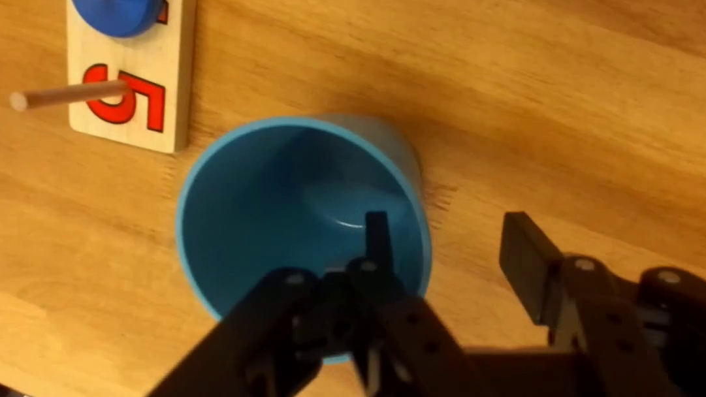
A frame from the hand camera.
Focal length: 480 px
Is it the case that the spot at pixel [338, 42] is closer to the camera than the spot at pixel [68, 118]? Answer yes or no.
Yes
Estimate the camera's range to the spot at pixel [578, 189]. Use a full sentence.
In camera coordinates, the spot at pixel [578, 189] has a depth of 200mm.
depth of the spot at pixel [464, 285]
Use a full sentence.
The spot at pixel [464, 285] is at a depth of 226mm.
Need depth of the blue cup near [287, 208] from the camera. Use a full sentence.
The range from the camera to the blue cup near [287, 208] is 210mm.
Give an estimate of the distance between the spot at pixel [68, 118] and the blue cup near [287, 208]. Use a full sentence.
A straight line from the spot at pixel [68, 118] to the blue cup near [287, 208] would be 129mm long.
